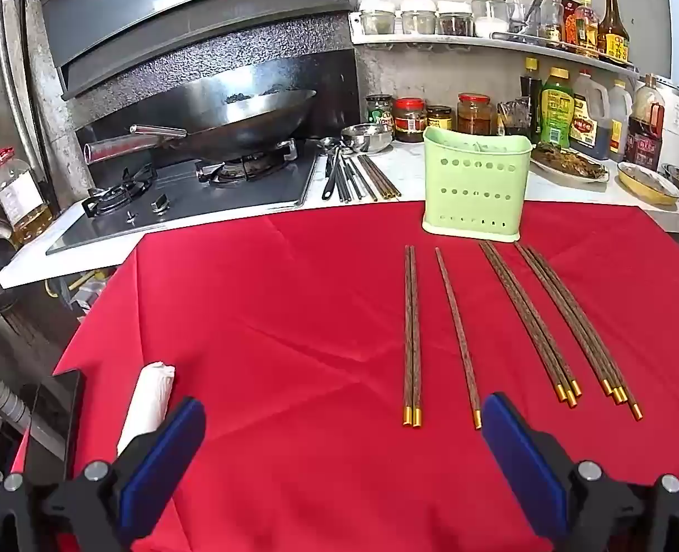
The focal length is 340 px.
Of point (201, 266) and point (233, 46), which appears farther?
point (233, 46)

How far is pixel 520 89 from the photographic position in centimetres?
76.2

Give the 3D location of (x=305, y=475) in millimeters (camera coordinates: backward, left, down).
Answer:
(-226, 26, 149)

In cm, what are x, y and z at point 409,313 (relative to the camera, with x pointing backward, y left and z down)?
(-34.6, -7.2, 3.8)

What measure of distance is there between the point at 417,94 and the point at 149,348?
855 millimetres

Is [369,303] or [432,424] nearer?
[432,424]

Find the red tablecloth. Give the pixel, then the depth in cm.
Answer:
(288, 331), 34.9 cm

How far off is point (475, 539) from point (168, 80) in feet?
3.724

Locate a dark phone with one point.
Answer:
(54, 414)

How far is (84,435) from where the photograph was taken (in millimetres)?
256

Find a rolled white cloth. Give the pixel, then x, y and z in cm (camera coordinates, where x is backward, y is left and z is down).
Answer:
(149, 409), at (-25.3, 16.9, 11.4)

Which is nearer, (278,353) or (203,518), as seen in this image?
(203,518)

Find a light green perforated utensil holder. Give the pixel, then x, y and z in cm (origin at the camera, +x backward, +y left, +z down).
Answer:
(477, 181), at (-40.0, -17.3, -12.3)

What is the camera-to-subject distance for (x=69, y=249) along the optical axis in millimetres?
640

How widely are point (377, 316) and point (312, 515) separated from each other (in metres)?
0.208

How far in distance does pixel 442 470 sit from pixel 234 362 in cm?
21.8

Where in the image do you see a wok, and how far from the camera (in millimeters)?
(243, 120), 555 millimeters

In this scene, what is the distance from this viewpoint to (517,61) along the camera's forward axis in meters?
0.712

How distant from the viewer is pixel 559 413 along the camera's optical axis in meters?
0.232

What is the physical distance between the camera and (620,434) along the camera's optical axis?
19.9 centimetres

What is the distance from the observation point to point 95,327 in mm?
391

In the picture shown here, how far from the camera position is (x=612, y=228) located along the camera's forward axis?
442mm
